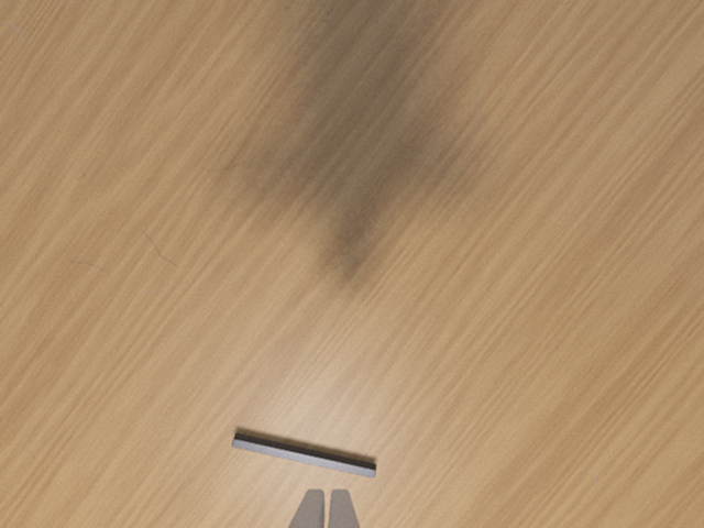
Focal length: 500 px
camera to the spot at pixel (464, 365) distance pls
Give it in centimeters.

Approximately 26.9 centimeters.

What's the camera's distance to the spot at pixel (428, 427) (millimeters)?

272 millimeters from the camera.

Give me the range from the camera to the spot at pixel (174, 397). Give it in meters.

0.267 meters, roughly.

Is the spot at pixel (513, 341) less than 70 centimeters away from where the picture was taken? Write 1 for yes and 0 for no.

1

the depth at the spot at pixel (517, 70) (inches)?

I'd estimate 9.9 inches.

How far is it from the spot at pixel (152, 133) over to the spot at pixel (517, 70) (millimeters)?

It's about 186 millimeters.

